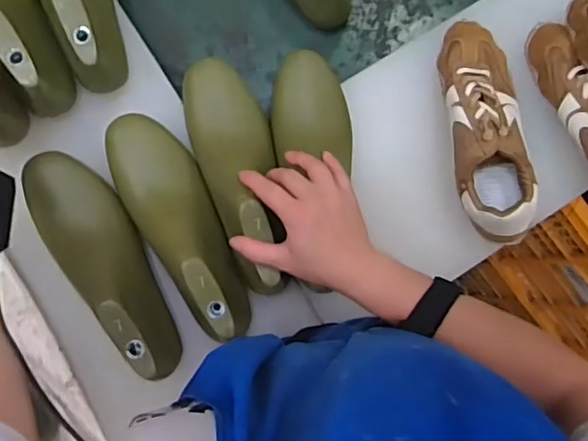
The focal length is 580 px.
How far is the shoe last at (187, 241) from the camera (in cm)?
55.5
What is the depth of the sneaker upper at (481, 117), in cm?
60.2
